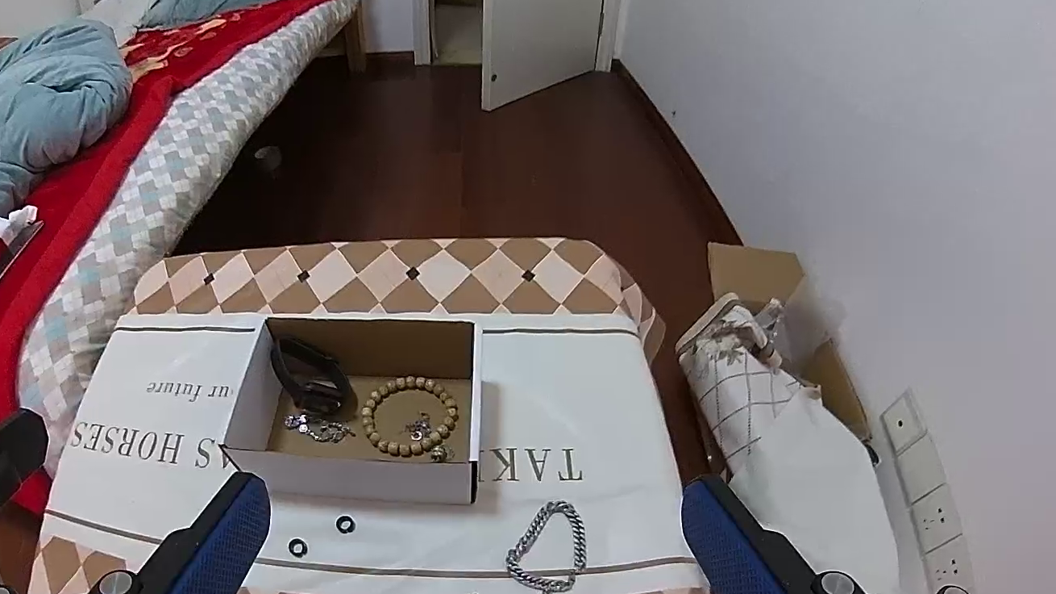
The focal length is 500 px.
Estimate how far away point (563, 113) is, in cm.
178.7
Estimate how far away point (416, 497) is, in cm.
35.2
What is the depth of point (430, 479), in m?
0.327
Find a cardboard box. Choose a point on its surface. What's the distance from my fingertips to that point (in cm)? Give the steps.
Where the fingertips would meet: at (478, 472), depth ≈ 12.9 cm
Cardboard box: at (377, 349), depth ≈ 40.9 cm
Ahead = object depth - fingertip depth = 40.9 - 12.9 = 28.0 cm
Right of the fingertips ≈ -8.1 cm
Down from the fingertips ≈ -2.5 cm
Distance = √(ahead² + right² + down²) = √(28.0² + (-8.1)² + (-2.5)²) = 29.3 cm
